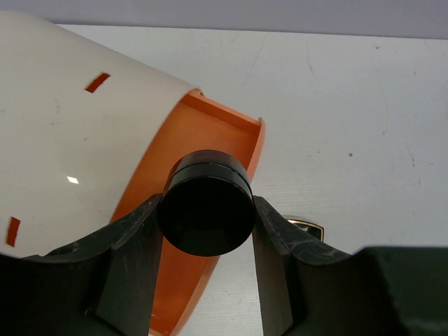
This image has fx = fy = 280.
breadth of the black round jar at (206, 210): 4.4 centimeters
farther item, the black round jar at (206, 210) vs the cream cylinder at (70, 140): the cream cylinder
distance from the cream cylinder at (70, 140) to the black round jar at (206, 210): 11.1 centimeters
